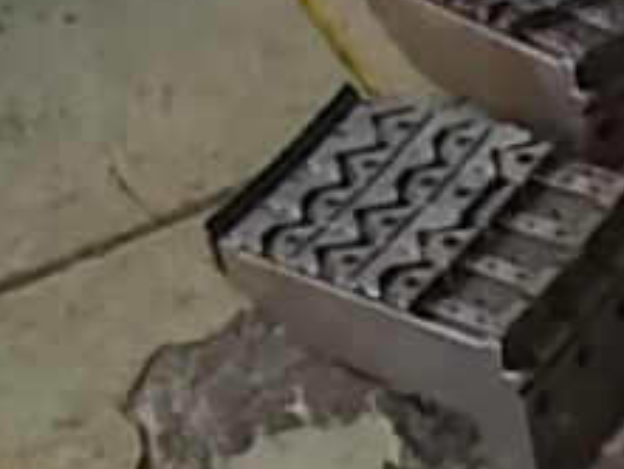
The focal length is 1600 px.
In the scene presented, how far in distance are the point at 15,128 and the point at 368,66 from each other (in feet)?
0.431

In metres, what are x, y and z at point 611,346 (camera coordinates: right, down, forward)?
(0.088, 0.033, 0.486)

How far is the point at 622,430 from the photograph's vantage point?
1.656 ft

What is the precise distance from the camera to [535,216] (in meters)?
0.487

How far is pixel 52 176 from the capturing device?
548mm

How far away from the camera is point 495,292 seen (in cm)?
46.7

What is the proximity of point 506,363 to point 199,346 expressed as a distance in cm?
11.0

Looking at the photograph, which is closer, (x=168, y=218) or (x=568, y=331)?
(x=568, y=331)

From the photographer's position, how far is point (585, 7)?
536mm

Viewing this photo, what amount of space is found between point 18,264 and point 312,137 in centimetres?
10.7

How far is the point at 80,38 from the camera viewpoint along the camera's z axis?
0.584 meters

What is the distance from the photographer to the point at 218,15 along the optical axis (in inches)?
23.44

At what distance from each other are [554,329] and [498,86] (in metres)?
0.116

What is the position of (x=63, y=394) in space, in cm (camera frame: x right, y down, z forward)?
(-7.8, 5.0, 50.1)

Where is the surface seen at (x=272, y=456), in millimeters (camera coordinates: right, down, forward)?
(-12, 68, 496)

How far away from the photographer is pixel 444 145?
0.515 meters

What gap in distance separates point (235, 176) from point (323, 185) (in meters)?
0.049

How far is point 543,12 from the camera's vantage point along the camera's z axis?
1.757ft

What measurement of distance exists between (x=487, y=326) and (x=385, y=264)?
41 mm
